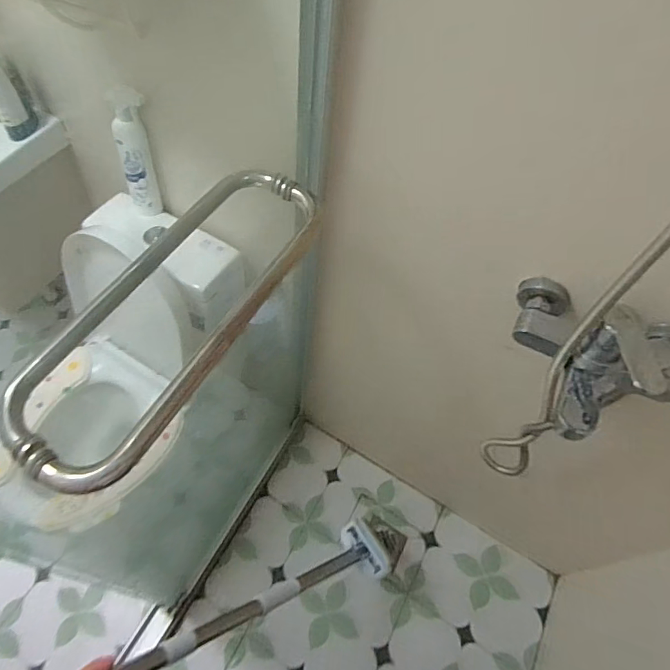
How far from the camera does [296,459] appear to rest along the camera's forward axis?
1.494m

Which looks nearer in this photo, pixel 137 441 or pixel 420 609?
pixel 137 441

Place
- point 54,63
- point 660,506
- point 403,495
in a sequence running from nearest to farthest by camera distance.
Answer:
point 54,63
point 660,506
point 403,495

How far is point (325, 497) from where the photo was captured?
1451 mm

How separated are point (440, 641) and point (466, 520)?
30.8 centimetres

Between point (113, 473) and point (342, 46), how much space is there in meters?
0.533

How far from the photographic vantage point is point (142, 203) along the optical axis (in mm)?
963

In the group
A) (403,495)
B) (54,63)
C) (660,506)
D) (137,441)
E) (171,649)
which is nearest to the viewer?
(137,441)

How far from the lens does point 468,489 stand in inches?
58.75

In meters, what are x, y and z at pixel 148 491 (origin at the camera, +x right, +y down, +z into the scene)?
(-0.566, 0.457, 1.398)

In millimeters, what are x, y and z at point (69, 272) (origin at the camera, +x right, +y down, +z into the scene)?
(-594, -139, 963)

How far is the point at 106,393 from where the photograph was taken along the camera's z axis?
1.195 metres

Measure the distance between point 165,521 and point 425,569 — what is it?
0.719m

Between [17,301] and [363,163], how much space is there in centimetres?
103.6

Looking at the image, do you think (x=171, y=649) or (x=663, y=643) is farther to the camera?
(x=663, y=643)

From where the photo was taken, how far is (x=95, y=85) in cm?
95.8

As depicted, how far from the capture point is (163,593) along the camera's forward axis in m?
1.249

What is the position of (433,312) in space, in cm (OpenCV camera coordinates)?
(18.6, -5.4, 100.3)

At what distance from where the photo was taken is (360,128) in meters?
0.650

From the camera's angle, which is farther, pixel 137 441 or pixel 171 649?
pixel 171 649

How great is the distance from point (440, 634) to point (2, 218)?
1.439m

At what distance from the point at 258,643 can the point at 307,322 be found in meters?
0.828

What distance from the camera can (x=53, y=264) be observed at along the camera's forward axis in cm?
116.2
